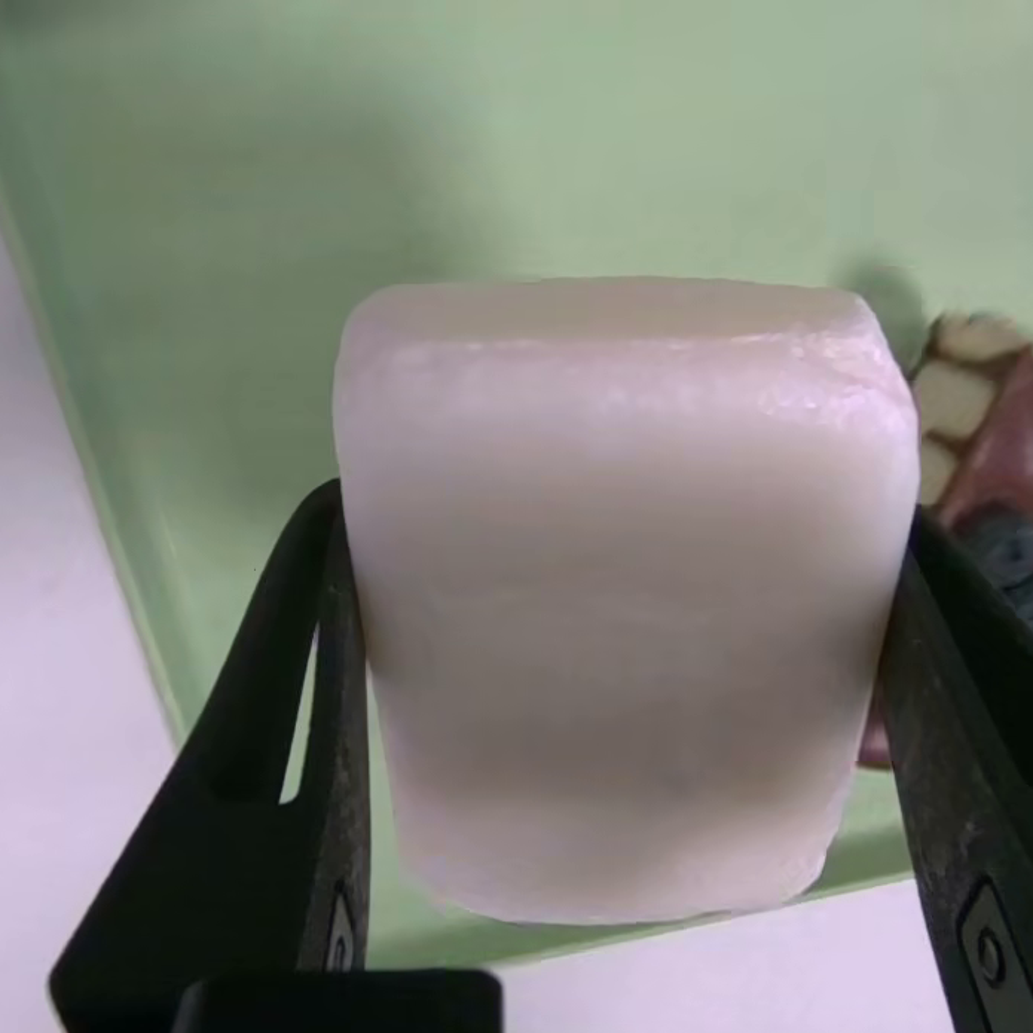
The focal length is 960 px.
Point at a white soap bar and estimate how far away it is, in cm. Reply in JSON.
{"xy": [616, 595], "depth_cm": 11.1}
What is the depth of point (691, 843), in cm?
13.0
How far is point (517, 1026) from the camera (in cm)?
26.3
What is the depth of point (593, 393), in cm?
10.2
